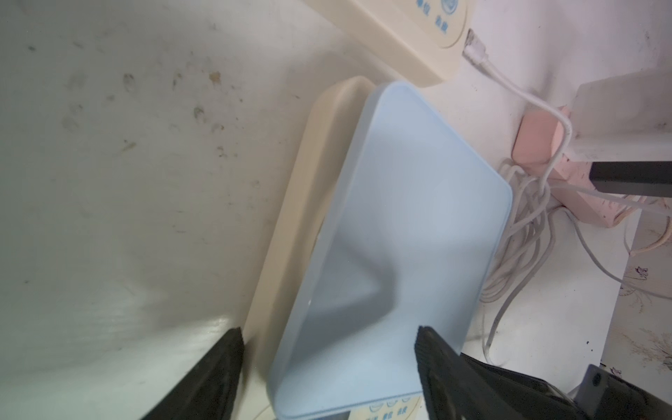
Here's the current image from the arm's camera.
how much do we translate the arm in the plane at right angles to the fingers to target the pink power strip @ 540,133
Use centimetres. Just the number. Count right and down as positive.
16.6, -5.2
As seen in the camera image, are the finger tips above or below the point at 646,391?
above
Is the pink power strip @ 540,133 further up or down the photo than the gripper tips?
up
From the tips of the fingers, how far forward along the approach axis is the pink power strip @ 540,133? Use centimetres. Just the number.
13.0
